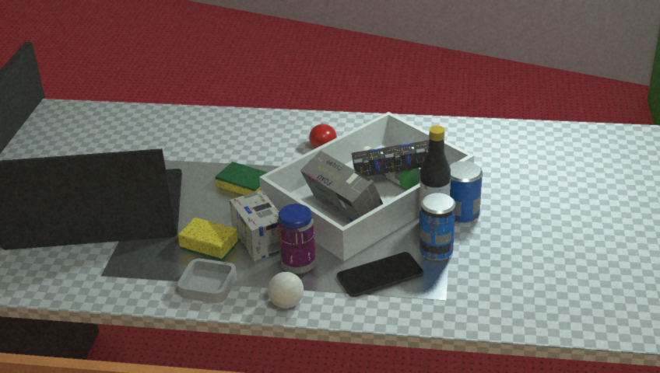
Prompt: How far back from the lens is the tray seen at (207,280)?
Response: Its depth is about 1.86 m.

Prompt: Work out how far the box seen at (390,158) is from the camera's viewpoint.
Response: That's 2.04 m.

Prompt: Depth of the can seen at (466,190) from the viewer?
Response: It's 1.94 m away.

